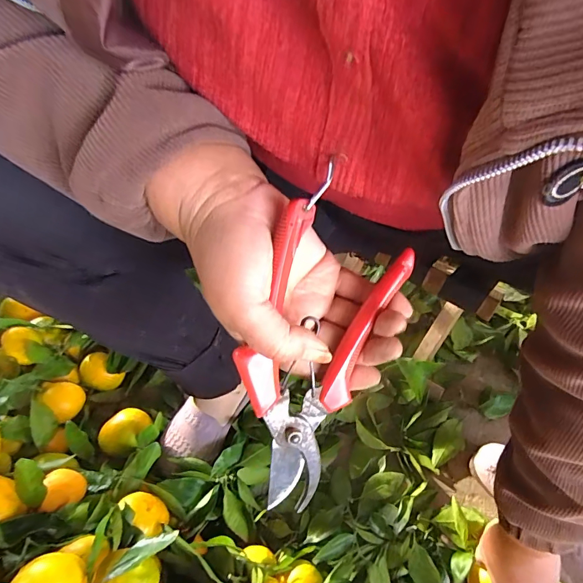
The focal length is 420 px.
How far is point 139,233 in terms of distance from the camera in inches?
10.32

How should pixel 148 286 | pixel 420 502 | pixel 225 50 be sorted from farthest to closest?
pixel 420 502, pixel 148 286, pixel 225 50

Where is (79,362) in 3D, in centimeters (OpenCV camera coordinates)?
(-31.4, 11.7, 65.6)

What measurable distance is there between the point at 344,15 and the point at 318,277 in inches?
5.21

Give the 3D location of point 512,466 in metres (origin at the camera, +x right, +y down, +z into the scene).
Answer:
(0.194, 0.154, 0.322)

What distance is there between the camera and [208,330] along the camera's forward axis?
49.9 centimetres

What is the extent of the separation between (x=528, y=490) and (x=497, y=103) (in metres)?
0.30

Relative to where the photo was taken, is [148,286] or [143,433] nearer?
[148,286]

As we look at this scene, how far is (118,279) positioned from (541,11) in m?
0.32

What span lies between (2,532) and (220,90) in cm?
44.9

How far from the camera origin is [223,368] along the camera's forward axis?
0.52m

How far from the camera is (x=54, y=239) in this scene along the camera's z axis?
1.005ft

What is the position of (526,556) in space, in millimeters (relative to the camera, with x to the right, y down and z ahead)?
(232, 261, 345)

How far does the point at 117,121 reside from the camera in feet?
0.75

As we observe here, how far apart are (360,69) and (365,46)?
0.49 inches

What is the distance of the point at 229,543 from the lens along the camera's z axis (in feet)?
1.44

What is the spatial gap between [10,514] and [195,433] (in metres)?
0.21

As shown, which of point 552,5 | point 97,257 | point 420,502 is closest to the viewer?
point 552,5

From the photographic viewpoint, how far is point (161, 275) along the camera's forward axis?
39.2 centimetres

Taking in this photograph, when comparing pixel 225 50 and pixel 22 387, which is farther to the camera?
pixel 22 387

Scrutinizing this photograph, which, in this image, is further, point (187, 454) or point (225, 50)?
point (187, 454)

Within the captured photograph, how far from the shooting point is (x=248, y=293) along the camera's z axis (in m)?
0.21

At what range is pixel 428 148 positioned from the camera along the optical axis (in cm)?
19.4
